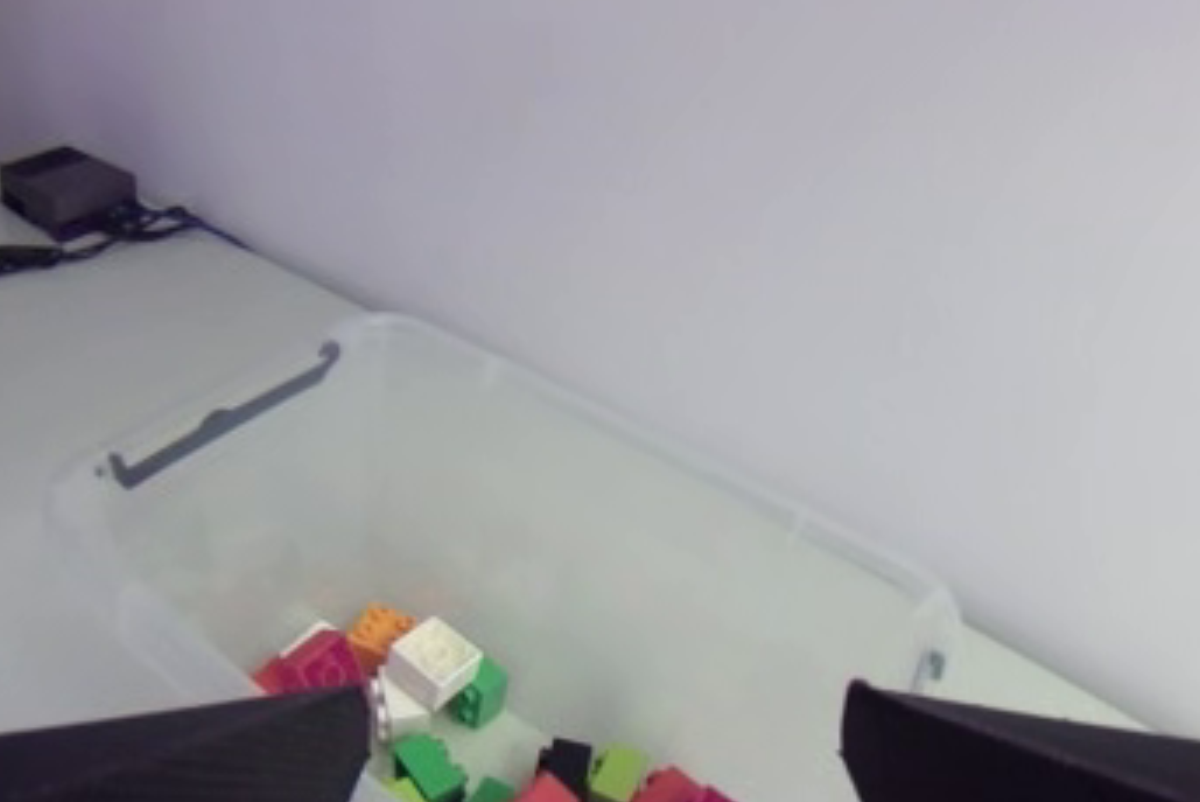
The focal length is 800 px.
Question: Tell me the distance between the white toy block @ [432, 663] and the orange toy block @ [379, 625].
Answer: That's roughly 6.0 cm.

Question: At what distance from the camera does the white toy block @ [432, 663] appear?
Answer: Close to 35.4 cm.

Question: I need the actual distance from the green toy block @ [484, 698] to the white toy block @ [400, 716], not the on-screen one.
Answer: Approximately 4.4 cm.

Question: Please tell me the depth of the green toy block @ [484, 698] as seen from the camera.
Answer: Depth: 37.7 cm.

